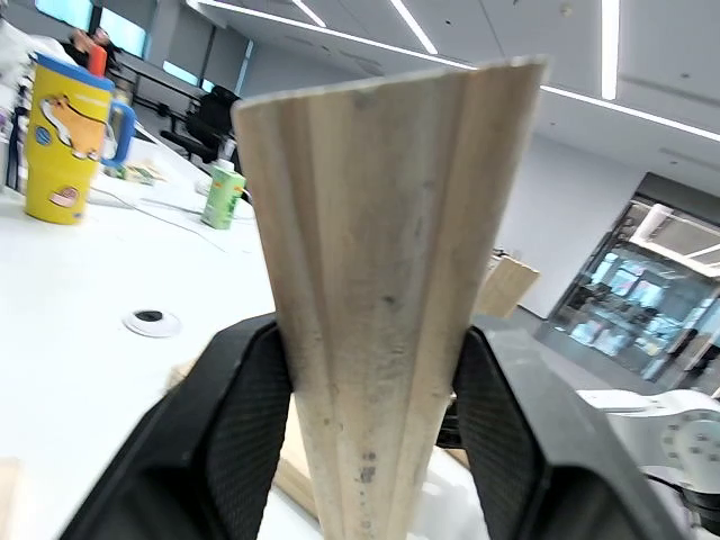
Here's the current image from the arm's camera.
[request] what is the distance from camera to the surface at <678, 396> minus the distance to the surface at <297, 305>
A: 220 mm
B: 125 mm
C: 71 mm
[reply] A
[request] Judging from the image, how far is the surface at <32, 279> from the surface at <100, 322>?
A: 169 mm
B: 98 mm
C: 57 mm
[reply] B
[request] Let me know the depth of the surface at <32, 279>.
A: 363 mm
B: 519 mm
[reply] A
